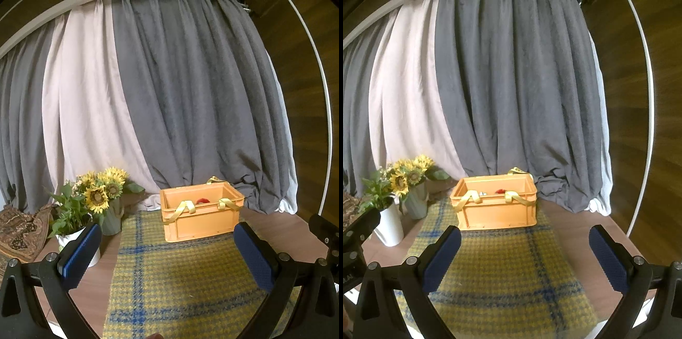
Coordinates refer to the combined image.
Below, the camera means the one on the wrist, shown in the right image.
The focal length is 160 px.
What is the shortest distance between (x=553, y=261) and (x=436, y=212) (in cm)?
53.5

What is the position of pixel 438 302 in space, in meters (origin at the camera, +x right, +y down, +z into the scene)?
(-0.190, 0.313, 0.258)

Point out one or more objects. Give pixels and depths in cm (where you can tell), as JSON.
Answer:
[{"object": "mat", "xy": [501, 273], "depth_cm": 36.0}, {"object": "wooden wall", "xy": [678, 130]}]

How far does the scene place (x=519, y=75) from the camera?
1.931 ft

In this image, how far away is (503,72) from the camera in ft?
1.820

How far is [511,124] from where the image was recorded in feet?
2.080

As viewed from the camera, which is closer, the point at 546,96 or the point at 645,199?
the point at 645,199

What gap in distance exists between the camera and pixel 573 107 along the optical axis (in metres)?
0.505

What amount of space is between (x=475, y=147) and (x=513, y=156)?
16.8cm

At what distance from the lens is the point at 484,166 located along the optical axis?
2.402ft

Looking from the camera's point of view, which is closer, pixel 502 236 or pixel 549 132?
pixel 502 236

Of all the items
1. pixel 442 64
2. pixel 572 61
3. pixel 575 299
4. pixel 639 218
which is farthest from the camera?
pixel 442 64

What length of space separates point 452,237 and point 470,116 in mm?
653

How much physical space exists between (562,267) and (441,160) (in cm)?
67.4

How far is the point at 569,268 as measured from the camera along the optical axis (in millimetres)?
351

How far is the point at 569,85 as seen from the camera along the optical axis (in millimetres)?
493

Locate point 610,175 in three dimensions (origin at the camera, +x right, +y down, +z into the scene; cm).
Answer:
(38.6, 2.0, 55.6)

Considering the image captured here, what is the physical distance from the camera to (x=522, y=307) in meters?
0.257
